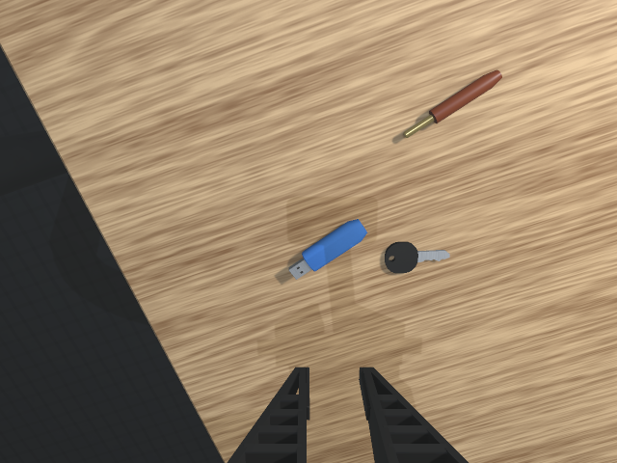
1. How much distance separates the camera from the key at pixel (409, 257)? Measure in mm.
Somewhere near 252 mm.
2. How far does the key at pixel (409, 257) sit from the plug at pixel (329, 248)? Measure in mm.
approx 52 mm
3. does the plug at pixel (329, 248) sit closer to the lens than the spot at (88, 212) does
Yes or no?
yes
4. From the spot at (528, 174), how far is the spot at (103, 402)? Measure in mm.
~1392 mm
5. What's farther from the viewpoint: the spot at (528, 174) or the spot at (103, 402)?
Farther: the spot at (103, 402)
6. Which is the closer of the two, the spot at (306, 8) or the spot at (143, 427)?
Should be the spot at (306, 8).
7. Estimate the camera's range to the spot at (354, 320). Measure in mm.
268 mm.
